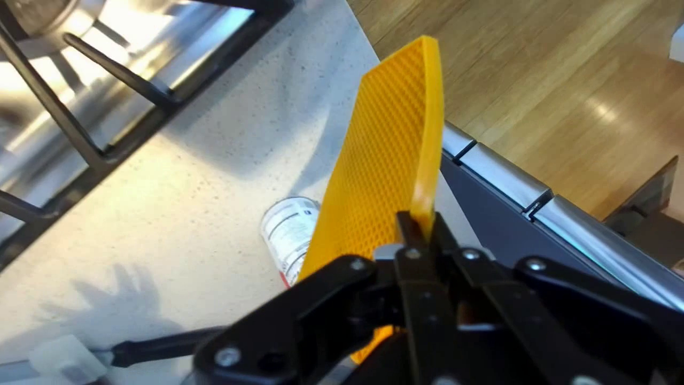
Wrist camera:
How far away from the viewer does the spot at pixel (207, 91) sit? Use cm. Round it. I'd estimate 34 cm.
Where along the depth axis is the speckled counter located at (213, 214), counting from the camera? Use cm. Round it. It's about 42 cm away.
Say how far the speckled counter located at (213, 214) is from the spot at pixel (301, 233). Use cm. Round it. Estimated: 10 cm.
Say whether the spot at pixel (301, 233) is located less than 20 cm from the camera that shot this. Nope
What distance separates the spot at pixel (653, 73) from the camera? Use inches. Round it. It's about 94 in away.
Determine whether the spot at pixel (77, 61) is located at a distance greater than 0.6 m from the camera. Nope
